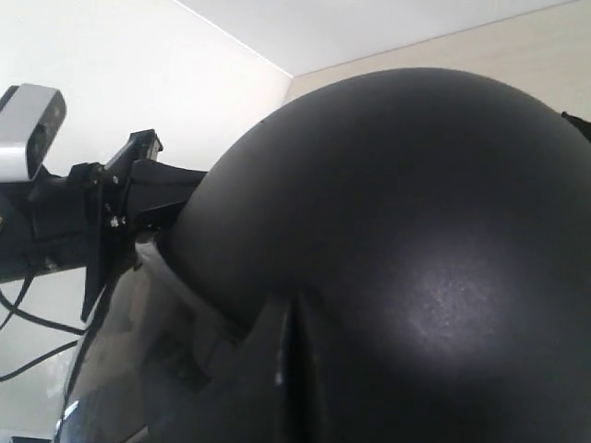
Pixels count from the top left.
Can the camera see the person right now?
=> No
Please report the distance between the lens and the glossy dome @ (x=406, y=212). [m]
=> 0.105 meters
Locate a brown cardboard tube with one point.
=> Brown cardboard tube not visible
depth from camera for the spot at (x=524, y=217)
[m]
=> 0.104 meters
